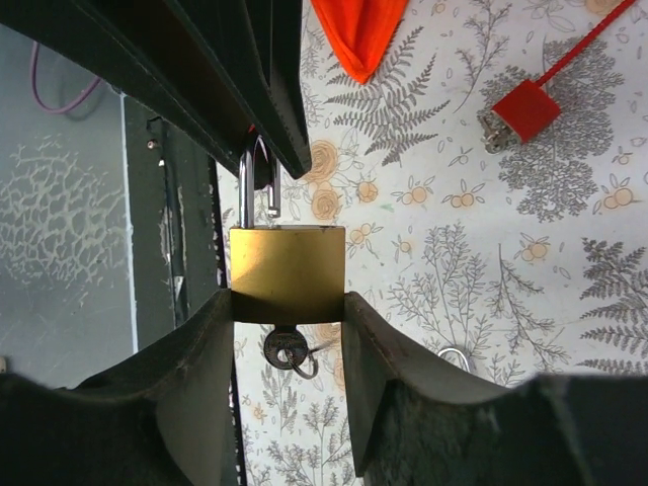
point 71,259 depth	21.0 in
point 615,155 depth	11.9 in
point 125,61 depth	4.2 in
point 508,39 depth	13.4 in
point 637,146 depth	11.8 in
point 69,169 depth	22.0 in
